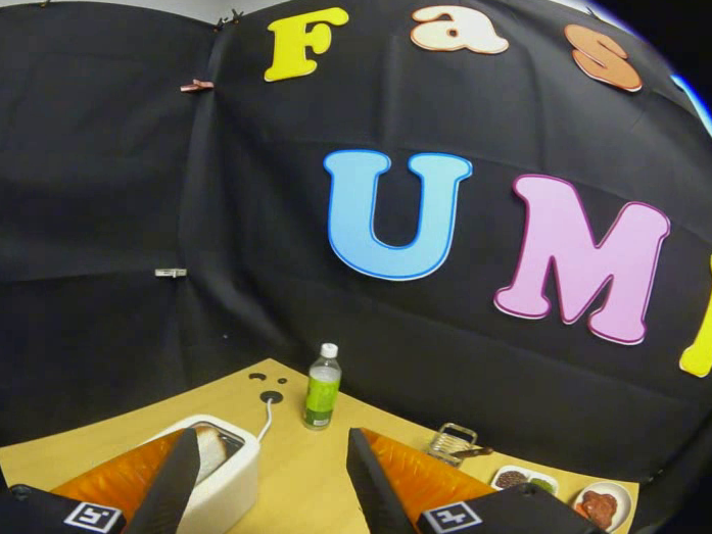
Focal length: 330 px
farther from viewpoint the spot at pixel 75,378 vs the dish near 520,475	The spot at pixel 75,378.
the spot at pixel 168,81 distance from lens	0.80m.
the spot at pixel 506,292 depth	0.60m.
the spot at pixel 298,423 camera depth	0.59m.
estimated 3D distance, the spot at pixel 75,378 to the dish near 520,475	1.13m.
closest to lens, the spot at pixel 467,112 or the spot at pixel 173,153	The spot at pixel 467,112.
